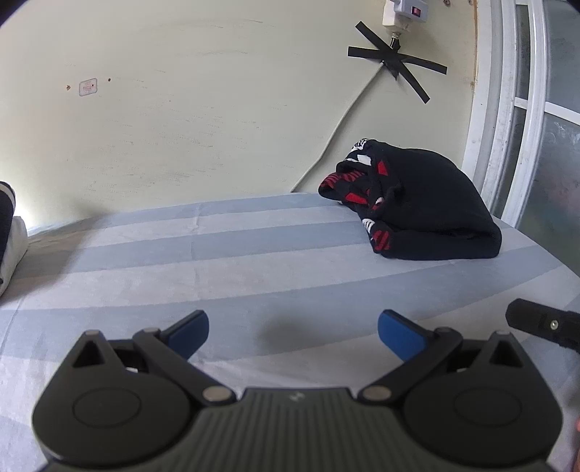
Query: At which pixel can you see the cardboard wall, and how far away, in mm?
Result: I can't see the cardboard wall here.
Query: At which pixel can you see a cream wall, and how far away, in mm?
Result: (x=199, y=108), 333 mm
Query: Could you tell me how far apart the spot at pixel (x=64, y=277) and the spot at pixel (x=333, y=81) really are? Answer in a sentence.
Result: The estimated distance from the spot at pixel (x=333, y=81) to the spot at pixel (x=64, y=277) is 453 mm.
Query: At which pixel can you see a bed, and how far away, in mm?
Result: (x=253, y=254), 270 mm
